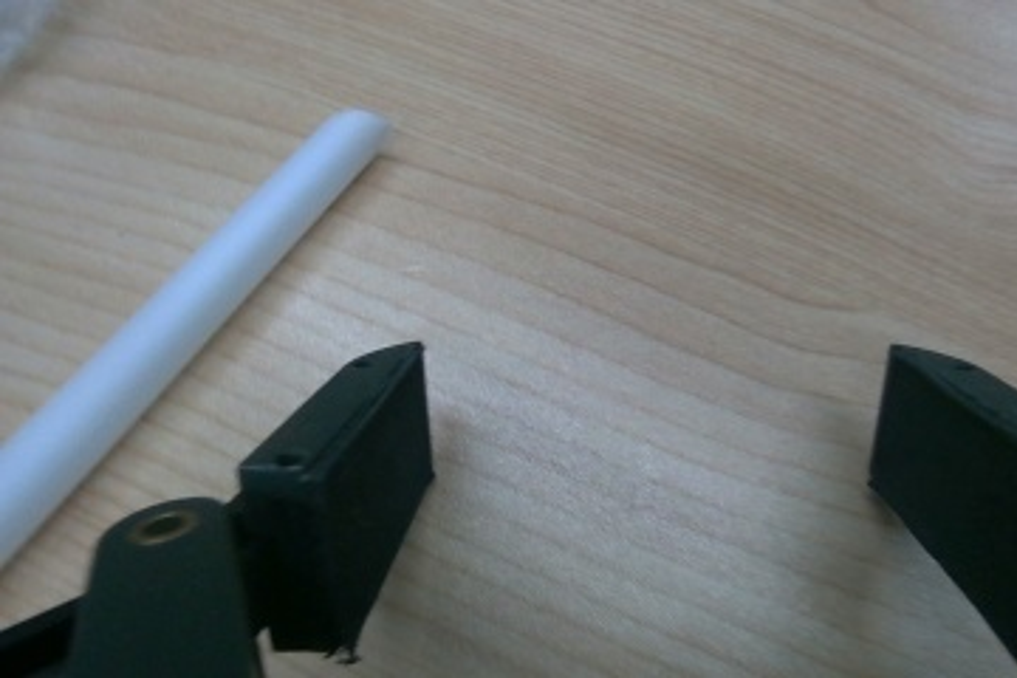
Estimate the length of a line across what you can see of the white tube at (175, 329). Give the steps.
Actual span ≈ 1.2 cm
Edges: (146, 303), (198, 350)
Span in pixels = √((198 − 146)² + (350 − 303)²) = 70 px
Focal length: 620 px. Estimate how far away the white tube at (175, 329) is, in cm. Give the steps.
Depth = focal length × actual span ÷ span in pixels = 620 × 1.2 ÷ 70 = 10.6 cm
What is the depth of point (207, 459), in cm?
10.5
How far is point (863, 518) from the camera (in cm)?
10.2
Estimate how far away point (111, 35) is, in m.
0.148
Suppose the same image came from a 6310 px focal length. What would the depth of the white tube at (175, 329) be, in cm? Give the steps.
Depth = focal length × actual span ÷ span in pixels = 6310 × 1.2 ÷ 70 = 108.2 cm
